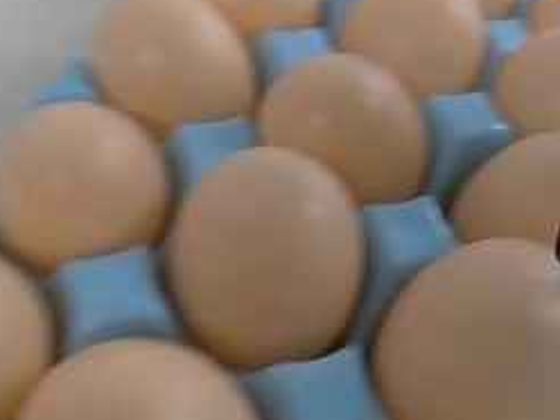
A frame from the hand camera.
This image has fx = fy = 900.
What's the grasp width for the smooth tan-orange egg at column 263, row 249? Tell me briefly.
0.039 metres
